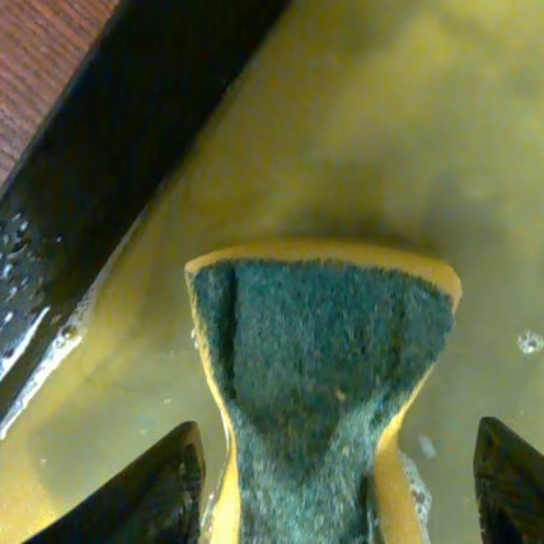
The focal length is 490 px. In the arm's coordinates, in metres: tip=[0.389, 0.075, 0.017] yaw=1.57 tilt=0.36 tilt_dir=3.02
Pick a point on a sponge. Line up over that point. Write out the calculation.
Sponge: at (322, 315)
Going straight down, the gripper lands at: (338, 446)
Offset right in the image ≈ -0.003 m
Offset up in the image ≈ 0.028 m
Image right, in the arm's axes = (cos(yaw), sin(yaw)) = (cos(1.57), sin(1.57)) = (0.001, 1.000)
Image up, in the arm's axes = (-sin(yaw), cos(yaw)) = (-1.000, 0.001)
Move = offset right * image right + offset up * image up = -0.003 * (0.001, 1.000) + 0.028 * (-1.000, 0.001) = (-0.028, -0.003) m
Goal = tip + move = (0.389, 0.075) + (-0.028, -0.003) = (0.361, 0.072) m
Distance to move = sqrt((-0.028)^2 + (-0.003)^2) = 0.028 m
Lined up to begin with (within 0.02 m)? 0.028 >= 0.02, so no
